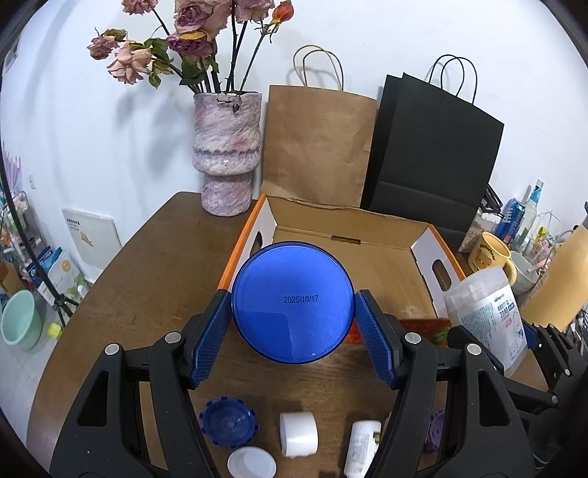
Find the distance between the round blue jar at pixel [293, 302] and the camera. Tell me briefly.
About 10.7 centimeters from the camera.
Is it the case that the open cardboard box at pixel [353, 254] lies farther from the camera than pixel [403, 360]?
yes
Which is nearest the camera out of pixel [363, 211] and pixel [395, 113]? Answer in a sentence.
It's pixel [395, 113].
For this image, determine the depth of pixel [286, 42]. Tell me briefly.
Depth: 32.5 centimeters.
